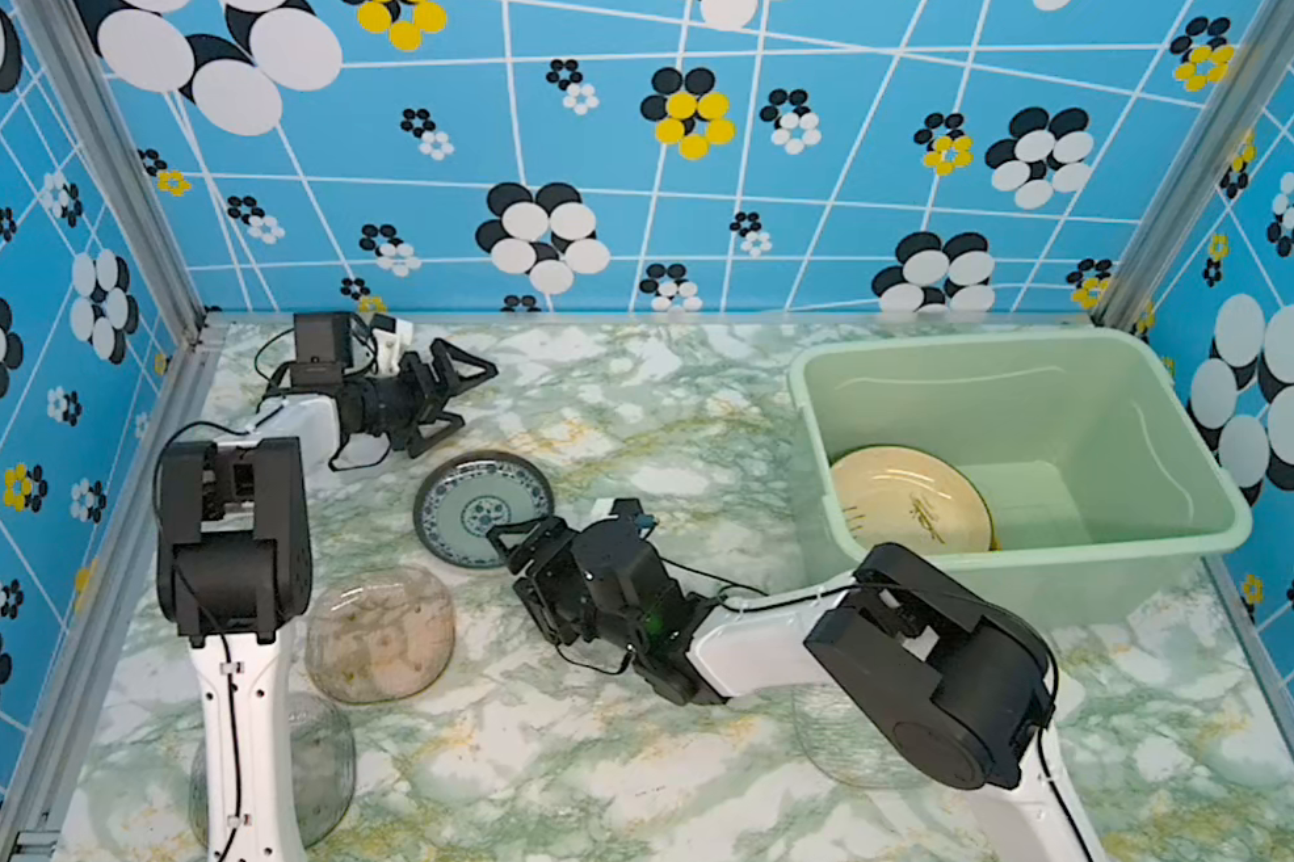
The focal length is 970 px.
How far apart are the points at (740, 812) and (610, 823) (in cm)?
11.5
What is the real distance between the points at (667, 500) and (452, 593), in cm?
25.3
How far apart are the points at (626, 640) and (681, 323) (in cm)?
52.9
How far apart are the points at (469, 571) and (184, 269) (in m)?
0.555
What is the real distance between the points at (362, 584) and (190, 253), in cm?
49.6
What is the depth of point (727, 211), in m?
1.154
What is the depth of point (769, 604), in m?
0.707
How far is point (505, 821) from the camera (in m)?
0.846
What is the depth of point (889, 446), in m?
1.023
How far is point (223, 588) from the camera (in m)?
0.651
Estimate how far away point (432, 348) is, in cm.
102.0
